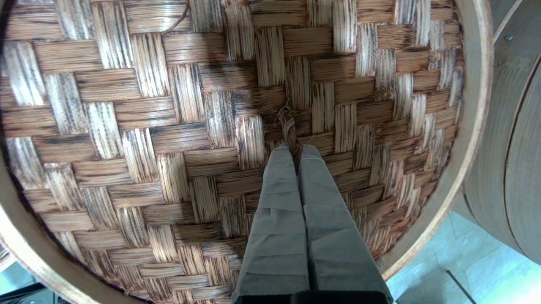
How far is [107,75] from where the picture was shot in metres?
0.114

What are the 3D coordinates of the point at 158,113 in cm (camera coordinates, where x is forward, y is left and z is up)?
(12.1, 5.0, 1.8)

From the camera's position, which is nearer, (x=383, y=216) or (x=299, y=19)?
(x=299, y=19)

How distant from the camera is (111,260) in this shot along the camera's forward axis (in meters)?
0.140

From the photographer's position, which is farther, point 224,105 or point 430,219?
point 430,219

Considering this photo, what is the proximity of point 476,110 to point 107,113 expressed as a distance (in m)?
0.203

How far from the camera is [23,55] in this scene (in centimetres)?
10.9

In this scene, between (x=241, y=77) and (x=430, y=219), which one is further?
(x=430, y=219)

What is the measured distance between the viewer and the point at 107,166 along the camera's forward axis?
4.91 inches

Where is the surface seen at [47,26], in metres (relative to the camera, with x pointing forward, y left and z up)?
(0.107, 0.088, 0.051)

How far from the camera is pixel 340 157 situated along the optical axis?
149 mm

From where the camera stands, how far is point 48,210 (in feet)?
0.418

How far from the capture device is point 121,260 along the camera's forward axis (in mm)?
141

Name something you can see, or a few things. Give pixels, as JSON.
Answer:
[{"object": "weave", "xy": [148, 127]}]

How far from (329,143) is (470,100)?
0.097 m

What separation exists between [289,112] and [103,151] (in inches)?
3.43

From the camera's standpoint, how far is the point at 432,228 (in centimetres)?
17.9

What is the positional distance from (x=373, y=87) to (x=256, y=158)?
0.071 metres
